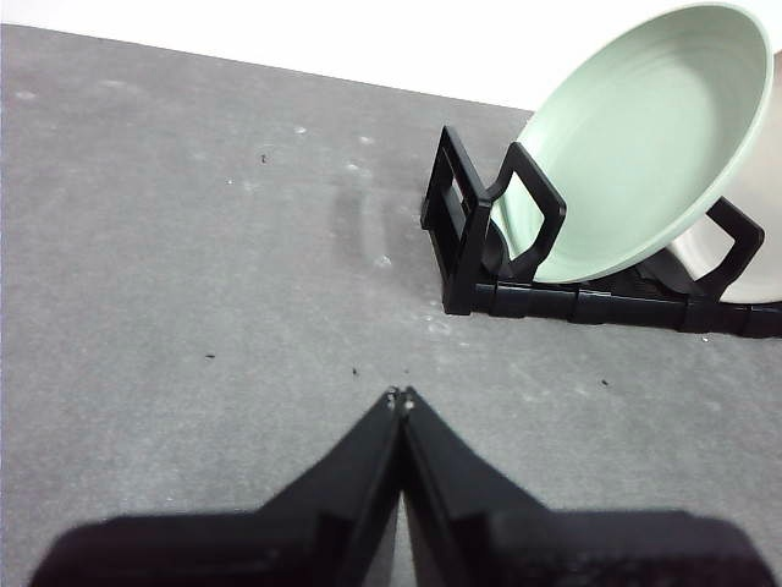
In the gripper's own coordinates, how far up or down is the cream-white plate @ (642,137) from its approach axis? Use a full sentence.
To bring the jaws onto the cream-white plate @ (642,137) vertically in the wrist view, the gripper should travel 40 millimeters up.

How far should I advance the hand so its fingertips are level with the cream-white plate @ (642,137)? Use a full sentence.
Counting only the direction the gripper points, the cream-white plate @ (642,137) is ahead of the jaw tips by 263 millimeters.

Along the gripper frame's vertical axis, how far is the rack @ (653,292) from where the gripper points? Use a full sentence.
For the arm to point straight at the rack @ (653,292), its up/down shift in the gripper frame is 63 millimeters down.

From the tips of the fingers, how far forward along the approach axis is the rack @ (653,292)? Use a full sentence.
The gripper's remaining advance to be level with the rack @ (653,292) is 247 millimeters.

